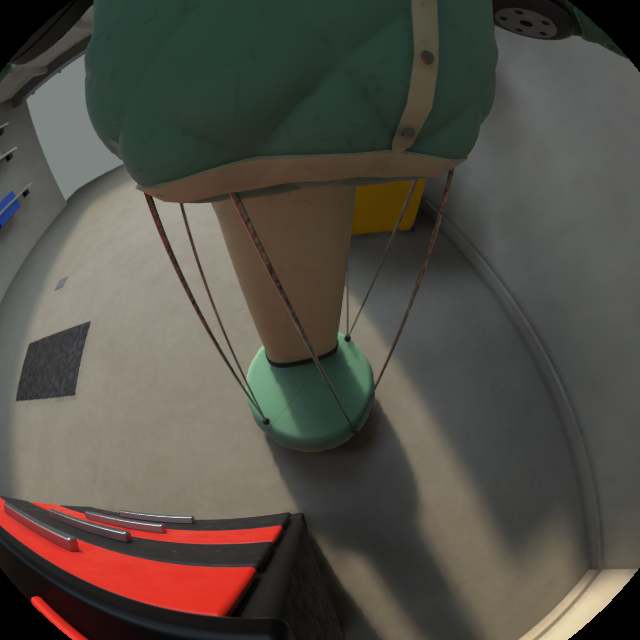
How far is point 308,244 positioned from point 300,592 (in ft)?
2.23

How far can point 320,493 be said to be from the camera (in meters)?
0.83

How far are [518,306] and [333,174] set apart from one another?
5.900 feet

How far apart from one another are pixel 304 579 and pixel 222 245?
6.236 ft

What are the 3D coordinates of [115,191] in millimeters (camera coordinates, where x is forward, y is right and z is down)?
(2784, -3591, -2256)

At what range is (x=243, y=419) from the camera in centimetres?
100.2

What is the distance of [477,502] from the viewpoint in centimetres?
74.4

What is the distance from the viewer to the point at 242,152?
117 mm

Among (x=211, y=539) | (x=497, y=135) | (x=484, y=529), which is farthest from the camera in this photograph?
(x=497, y=135)

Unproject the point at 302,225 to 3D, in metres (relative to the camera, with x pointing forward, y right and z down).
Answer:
(0.428, -0.032, -0.175)

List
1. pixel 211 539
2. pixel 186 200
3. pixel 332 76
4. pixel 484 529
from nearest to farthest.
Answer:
pixel 332 76 → pixel 186 200 → pixel 211 539 → pixel 484 529

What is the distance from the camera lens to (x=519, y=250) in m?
1.19

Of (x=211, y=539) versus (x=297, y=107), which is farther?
(x=211, y=539)

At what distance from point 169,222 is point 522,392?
10.227ft

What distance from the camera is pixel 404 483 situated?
0.84m

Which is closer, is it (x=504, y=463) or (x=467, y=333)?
(x=504, y=463)

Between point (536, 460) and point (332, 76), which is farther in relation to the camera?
point (536, 460)

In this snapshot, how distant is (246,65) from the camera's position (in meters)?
0.07

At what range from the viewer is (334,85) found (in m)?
0.09

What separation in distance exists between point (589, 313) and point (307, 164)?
1613 mm

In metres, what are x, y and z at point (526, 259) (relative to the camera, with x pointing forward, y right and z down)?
(1.154, 1.345, -0.394)

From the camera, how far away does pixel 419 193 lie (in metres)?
1.51

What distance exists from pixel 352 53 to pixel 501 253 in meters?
1.85
